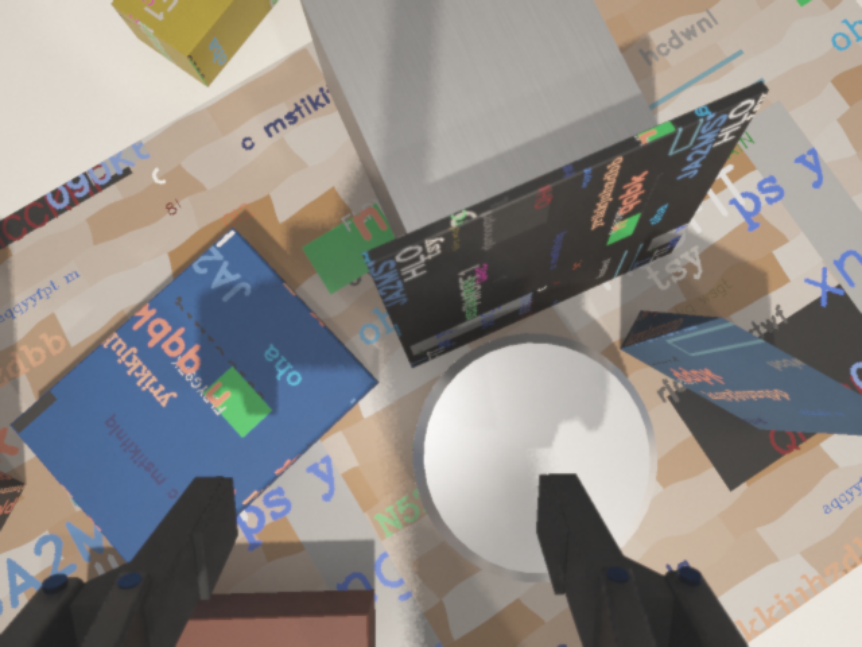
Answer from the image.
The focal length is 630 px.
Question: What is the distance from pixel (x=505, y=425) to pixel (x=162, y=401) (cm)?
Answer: 12.6 cm

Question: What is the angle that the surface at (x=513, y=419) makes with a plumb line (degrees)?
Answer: 90 deg

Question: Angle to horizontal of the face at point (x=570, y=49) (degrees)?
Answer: 0 deg

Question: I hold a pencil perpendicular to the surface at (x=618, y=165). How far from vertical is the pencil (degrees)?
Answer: 76 deg

